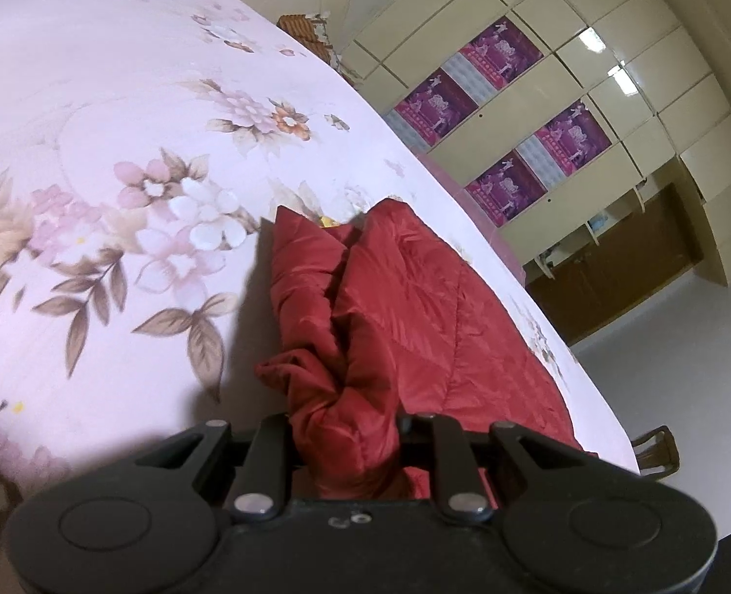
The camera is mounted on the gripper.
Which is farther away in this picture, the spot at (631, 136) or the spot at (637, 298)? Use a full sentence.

In terms of distance to the camera, between the spot at (631, 136) and the spot at (637, 298) the larger belongs to the spot at (637, 298).

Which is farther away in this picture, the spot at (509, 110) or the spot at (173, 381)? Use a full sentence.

In terms of distance to the camera, between the spot at (509, 110) and the spot at (173, 381) the larger belongs to the spot at (509, 110).

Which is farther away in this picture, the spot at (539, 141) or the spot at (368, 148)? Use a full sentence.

In terms of distance to the camera, between the spot at (539, 141) and the spot at (368, 148) the larger belongs to the spot at (539, 141).

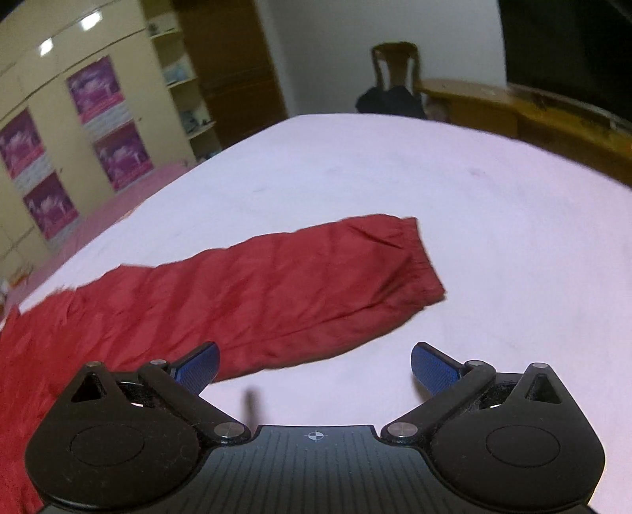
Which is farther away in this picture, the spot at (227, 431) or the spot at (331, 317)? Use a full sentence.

In terms of distance to the camera, between the spot at (227, 431) and the spot at (331, 317) the larger belongs to the spot at (331, 317).

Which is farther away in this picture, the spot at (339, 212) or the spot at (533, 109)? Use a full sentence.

In terms of distance to the camera, between the spot at (339, 212) and the spot at (533, 109) the larger belongs to the spot at (533, 109).

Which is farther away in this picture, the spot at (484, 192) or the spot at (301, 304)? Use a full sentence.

In terms of distance to the camera, between the spot at (484, 192) and the spot at (301, 304) the larger belongs to the spot at (484, 192).

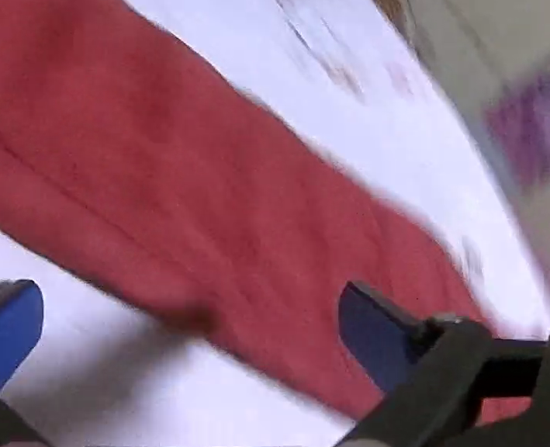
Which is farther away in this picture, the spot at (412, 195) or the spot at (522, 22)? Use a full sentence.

In terms of distance to the camera, between the spot at (412, 195) and the spot at (522, 22) the larger belongs to the spot at (522, 22).

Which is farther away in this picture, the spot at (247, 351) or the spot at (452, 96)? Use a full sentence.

In terms of distance to the camera, between the spot at (247, 351) and the spot at (452, 96) the larger belongs to the spot at (452, 96).

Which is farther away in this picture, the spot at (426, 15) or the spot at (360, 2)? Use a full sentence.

In terms of distance to the camera, between the spot at (426, 15) and the spot at (360, 2) the larger belongs to the spot at (426, 15).

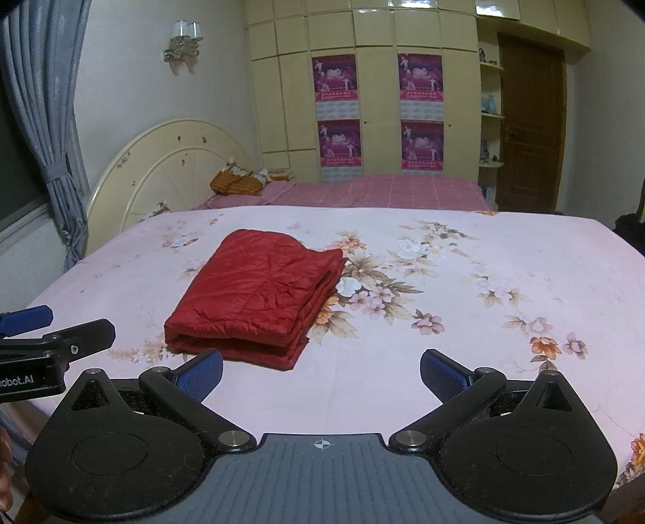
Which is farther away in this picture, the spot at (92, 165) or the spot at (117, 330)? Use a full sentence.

In terms of distance to the camera, between the spot at (92, 165) and the spot at (117, 330) the larger belongs to the spot at (92, 165).

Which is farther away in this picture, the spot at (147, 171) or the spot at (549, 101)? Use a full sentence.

In terms of distance to the camera, between the spot at (147, 171) and the spot at (549, 101) the larger belongs to the spot at (549, 101).

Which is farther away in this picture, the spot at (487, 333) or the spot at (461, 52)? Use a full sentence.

In terms of distance to the camera, between the spot at (487, 333) and the spot at (461, 52) the larger belongs to the spot at (461, 52).

